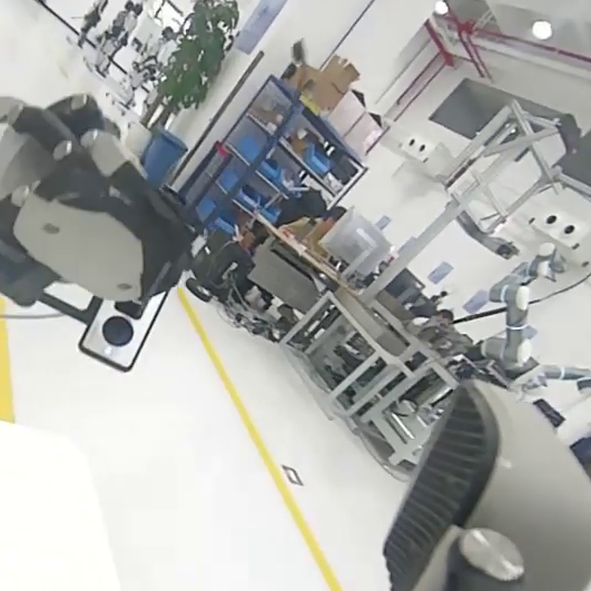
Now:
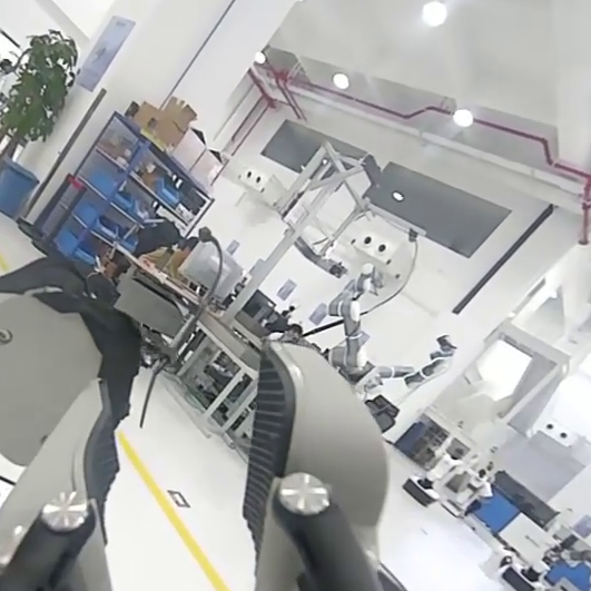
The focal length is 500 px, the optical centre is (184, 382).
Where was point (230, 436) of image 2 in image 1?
[355, 422]
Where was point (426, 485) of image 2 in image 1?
hidden
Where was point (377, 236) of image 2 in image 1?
[565, 215]
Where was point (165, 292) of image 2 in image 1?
[302, 265]
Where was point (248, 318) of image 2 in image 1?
[391, 299]
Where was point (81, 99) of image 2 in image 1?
[238, 63]
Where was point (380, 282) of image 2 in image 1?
[560, 266]
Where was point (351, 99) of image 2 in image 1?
[552, 51]
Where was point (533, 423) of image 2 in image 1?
out of view
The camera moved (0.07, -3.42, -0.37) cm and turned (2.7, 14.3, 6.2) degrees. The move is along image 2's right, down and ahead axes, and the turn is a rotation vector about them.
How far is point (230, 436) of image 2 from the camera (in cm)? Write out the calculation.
Same point in image 1: (355, 422)
Lens distortion: small
With the camera's turn undone = (355, 422) rotated by (-2.7, -14.3, -6.2) degrees = (229, 432)
Shift in y = 432 − 436 = -4 px, too small to triangulate
Estimated depth ≈ 416.5 cm
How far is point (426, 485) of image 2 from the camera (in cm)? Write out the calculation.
Same point in image 1: hidden, so can't triangulate
Estimated depth ≈ 694.9 cm
